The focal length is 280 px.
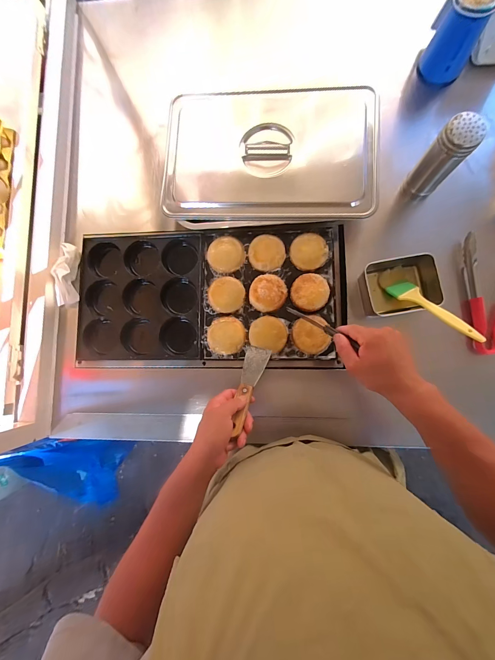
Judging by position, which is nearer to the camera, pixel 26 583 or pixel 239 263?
pixel 239 263

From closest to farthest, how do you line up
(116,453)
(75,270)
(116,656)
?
(116,656)
(75,270)
(116,453)

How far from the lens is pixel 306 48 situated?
2.355 ft

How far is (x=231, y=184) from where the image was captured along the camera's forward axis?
593 millimetres

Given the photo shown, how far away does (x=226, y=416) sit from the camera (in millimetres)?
422

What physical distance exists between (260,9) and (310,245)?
635mm

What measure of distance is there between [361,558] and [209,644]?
0.397 ft

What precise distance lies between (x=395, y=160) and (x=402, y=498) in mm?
831

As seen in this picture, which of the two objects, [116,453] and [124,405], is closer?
[124,405]

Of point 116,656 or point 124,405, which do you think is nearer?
point 116,656

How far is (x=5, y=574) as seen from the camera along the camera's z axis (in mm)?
1450

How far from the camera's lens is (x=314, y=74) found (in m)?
0.742

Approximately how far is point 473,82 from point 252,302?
2.283 ft

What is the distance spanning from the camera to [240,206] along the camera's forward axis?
0.596 metres

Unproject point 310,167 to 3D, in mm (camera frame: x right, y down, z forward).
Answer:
(127, -327, 566)

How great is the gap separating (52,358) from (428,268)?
32.00 inches

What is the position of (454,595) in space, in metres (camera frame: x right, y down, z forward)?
(0.135, 0.174, 0.184)

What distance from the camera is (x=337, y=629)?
0.172 metres

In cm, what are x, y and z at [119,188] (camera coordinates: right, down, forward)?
(-41.0, -45.2, 89.6)

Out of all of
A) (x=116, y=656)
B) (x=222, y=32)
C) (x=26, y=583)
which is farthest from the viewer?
(x=26, y=583)

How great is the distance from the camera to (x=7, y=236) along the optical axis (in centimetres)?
60.0

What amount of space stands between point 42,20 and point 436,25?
0.881 m

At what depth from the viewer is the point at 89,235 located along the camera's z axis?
0.654 m
